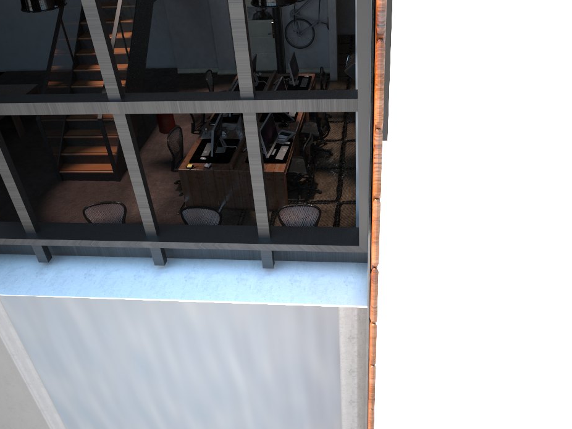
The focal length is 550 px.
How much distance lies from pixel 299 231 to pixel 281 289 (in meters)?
0.32

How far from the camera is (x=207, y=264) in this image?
124 inches

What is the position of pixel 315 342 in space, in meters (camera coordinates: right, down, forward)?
(0.21, 0.89, 3.84)

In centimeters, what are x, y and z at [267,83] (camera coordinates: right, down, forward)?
(-39, -278, 1160)

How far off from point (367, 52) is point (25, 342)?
350 centimetres

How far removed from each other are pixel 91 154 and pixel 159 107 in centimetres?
830

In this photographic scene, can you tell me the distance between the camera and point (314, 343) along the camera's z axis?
3.85m

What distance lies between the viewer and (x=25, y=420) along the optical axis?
4.90 m

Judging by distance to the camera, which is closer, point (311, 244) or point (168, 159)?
point (311, 244)

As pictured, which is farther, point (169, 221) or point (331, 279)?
point (169, 221)

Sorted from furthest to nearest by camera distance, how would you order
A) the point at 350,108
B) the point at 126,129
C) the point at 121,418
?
the point at 121,418, the point at 126,129, the point at 350,108

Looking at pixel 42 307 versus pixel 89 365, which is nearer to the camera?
pixel 42 307

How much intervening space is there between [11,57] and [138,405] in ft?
45.6

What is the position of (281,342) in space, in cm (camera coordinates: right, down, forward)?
(-3, 90, 388)

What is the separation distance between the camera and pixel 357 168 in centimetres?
298

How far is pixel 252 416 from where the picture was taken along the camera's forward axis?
4446 mm

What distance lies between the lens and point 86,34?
36.1 feet

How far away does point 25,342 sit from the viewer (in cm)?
424

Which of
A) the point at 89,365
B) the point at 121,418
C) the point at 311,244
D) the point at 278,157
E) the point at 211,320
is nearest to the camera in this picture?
the point at 311,244

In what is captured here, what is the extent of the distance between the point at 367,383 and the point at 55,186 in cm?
804

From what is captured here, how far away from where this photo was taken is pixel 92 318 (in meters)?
3.99

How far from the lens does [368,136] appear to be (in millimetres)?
2417

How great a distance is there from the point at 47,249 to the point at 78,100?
1.06m
